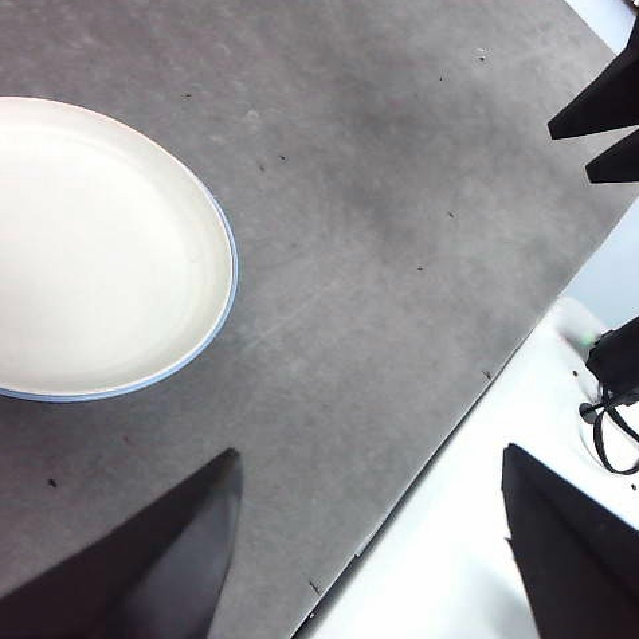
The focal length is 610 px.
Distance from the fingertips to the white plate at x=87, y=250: 31.1 centimetres.
